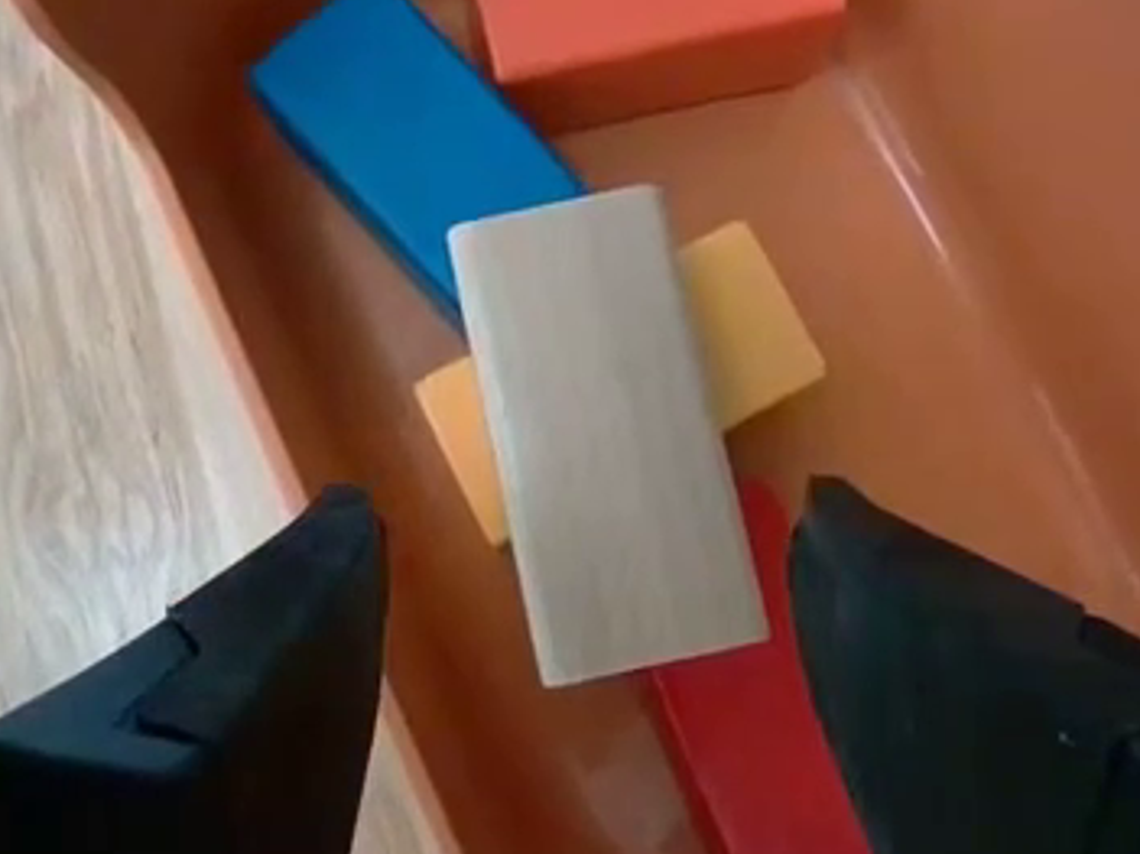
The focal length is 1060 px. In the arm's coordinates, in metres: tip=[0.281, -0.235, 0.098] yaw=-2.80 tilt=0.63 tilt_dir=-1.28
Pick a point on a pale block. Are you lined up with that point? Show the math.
Pale block: pixel (599, 436)
Spot straight below the gripper: (563, 558)
Error right in the image ≈ 0.005 m
Error up in the image ≈ 0.015 m
Image right, in the arm's axes = (cos(yaw), sin(yaw)) = (cos(-2.80), sin(-2.80)) = (-0.942, -0.335)
Image up, in the arm's axes = (-sin(yaw), cos(yaw)) = (0.335, -0.942)
Move = error right * image right + error up * image up = 0.005 * (-0.942, -0.335) + 0.015 * (0.335, -0.942) = (0.000, -0.016) m
Target = tip + move = (0.281, -0.235) + (0.000, -0.016) = (0.281, -0.251) m
Length of the move = sqrt(0.000^2 + (-0.016)^2) = 0.016 m
Lined up (within 0.02 m)? 0.016 < 0.02, so yes
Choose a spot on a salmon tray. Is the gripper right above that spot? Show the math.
Salmon tray: pixel (1128, 183)
Spot straight below the gripper: (563, 558)
Error right in the image ≈ 0.088 m
Error up in the image ≈ 0.057 m
Image right, in the arm's axes = (cos(yaw), sin(yaw)) = (cos(-2.80), sin(-2.80)) = (-0.942, -0.335)
Image up, in the arm's axes = (-sin(yaw), cos(yaw)) = (0.335, -0.942)
Move = error right * image right + error up * image up = 0.088 * (-0.942, -0.335) + 0.057 * (0.335, -0.942) = (-0.064, -0.083) m
Target = tip + move = (0.281, -0.235) + (-0.064, -0.083) = (0.217, -0.318) m
Length of the move = sqrt((-0.064)^2 + (-0.083)^2) = 0.105 m
Lined up (within 0.02 m)? 0.105 >= 0.02, so no
